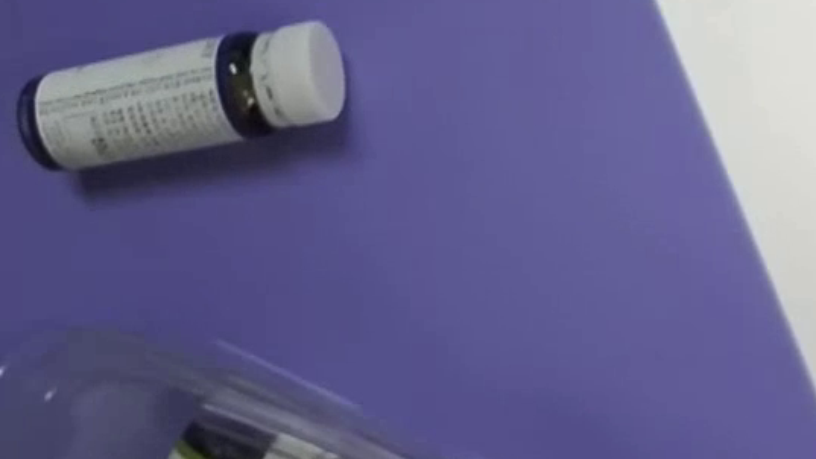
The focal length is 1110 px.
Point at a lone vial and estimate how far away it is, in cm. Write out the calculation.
Pixel: (148, 104)
Edge pixels: (20, 128), (344, 68)
Apparent size = sqrt((344 - 20)**2 + (128 - 68)**2) = 330 px
Physical size ~ 8.0 cm
Distance = focal length * physical size / apparent size = 1110 * 8.0 / 330 = 26.9 cm
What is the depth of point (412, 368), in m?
0.257
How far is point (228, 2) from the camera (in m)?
0.273
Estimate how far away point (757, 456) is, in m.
0.228
